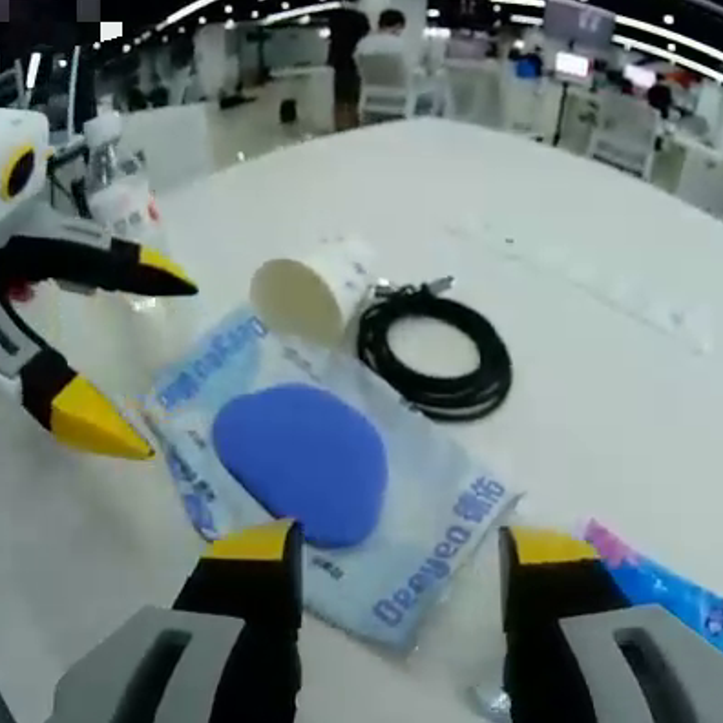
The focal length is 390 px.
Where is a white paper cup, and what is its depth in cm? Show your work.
Position in the image: (309, 296)
Opposite edges: (298, 334), (322, 244)
Apparent size = sqrt((322 - 298)^2 + (334 - 244)^2) = 93 px
Real size: about 6.1 cm
Distance = focal length * real size / apparent size = 390 * 6.1 / 93 = 25.6 cm
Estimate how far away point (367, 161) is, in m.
0.590
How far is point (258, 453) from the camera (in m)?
0.196
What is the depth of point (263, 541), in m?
0.089
